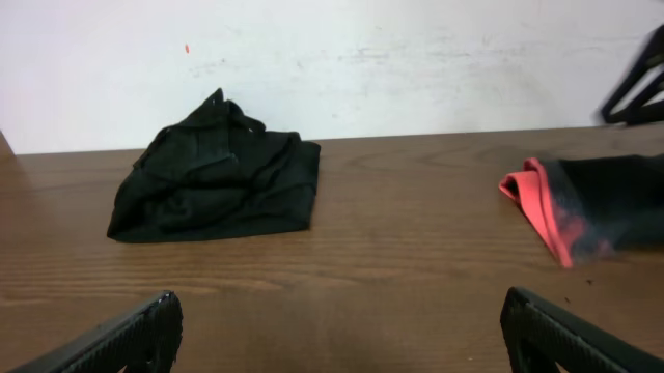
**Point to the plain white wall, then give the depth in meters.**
(x=415, y=52), 0.556 metres

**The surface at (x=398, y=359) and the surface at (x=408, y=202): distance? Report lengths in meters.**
about 0.219 metres

